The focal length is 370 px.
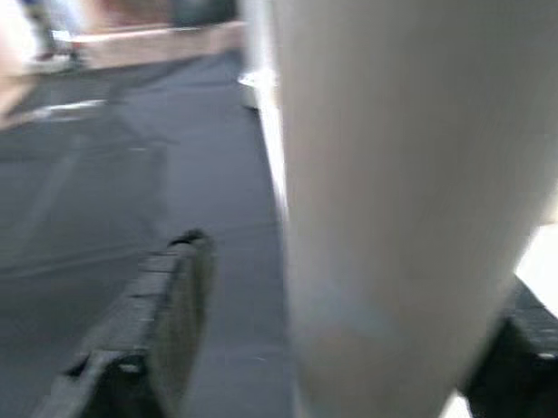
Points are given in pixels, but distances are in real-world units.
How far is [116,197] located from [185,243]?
353mm

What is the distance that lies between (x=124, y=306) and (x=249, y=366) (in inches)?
7.64

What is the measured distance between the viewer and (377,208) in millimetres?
50

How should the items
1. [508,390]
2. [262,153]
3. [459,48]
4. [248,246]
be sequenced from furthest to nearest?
[262,153] > [248,246] > [508,390] > [459,48]

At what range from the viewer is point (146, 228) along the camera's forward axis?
0.367 meters

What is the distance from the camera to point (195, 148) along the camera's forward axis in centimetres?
49.8

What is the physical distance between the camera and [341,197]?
51mm

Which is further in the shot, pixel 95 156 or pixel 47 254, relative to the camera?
pixel 95 156

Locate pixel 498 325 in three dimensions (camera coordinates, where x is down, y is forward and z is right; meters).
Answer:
(0.021, 0.065, 0.039)

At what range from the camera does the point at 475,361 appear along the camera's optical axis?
68 mm

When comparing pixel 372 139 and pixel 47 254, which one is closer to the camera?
pixel 372 139

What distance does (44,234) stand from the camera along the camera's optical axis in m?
0.369

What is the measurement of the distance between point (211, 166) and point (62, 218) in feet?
0.559

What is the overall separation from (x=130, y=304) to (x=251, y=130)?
48.0cm

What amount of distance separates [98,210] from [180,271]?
359 mm

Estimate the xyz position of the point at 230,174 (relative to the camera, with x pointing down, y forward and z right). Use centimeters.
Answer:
(-4.1, 44.0, -5.7)

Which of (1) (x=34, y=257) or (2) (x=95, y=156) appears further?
(2) (x=95, y=156)

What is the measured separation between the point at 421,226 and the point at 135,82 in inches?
31.83

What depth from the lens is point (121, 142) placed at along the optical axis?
52.2cm

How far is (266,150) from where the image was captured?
0.483 metres

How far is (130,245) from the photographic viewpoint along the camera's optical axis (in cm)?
34.9

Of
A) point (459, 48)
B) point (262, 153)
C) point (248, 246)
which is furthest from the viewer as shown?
point (262, 153)

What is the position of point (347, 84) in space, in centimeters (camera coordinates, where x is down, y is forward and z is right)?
(-1.5, 4.6, 0.9)
